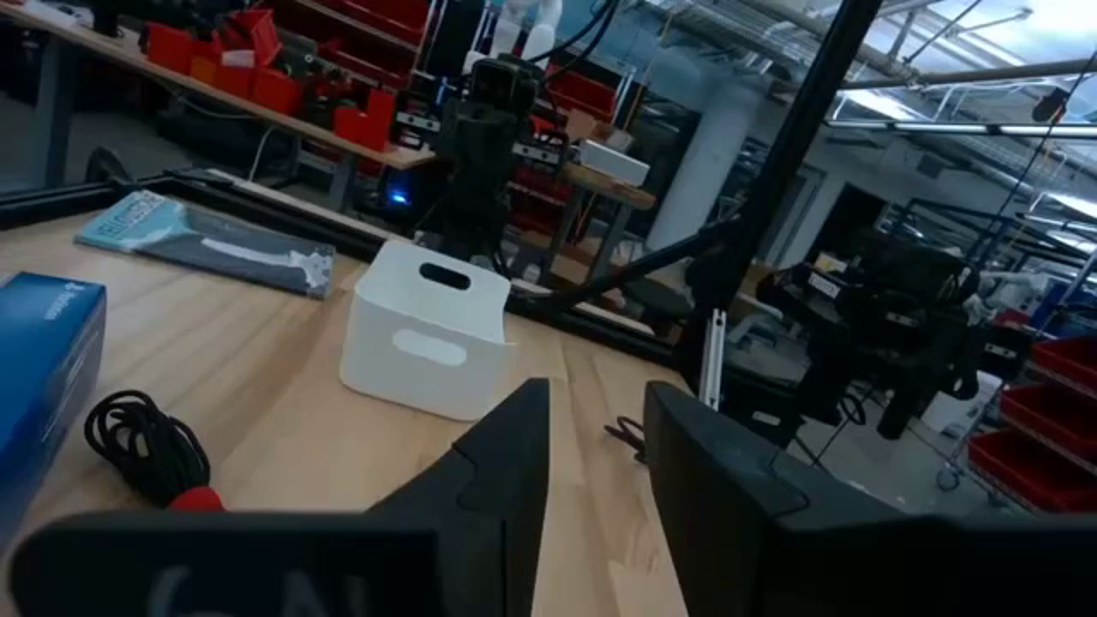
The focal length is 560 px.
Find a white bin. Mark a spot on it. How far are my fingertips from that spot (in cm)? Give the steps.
Where the fingertips would meet: pixel (604, 410), depth ≈ 11.0 cm
White bin: pixel (431, 326), depth ≈ 43.1 cm
Ahead = object depth − fingertip depth = 43.1 − 11.0 = 32.1 cm
Right of the fingertips ≈ -10.5 cm
Down from the fingertips ≈ -0.9 cm
Straight-line distance = √(ahead² + right² + down²) = √(32.1² + (-10.5)² + (-0.9)²) = 33.8 cm
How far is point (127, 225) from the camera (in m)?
0.539
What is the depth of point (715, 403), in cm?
73.5
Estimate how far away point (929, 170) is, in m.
4.534
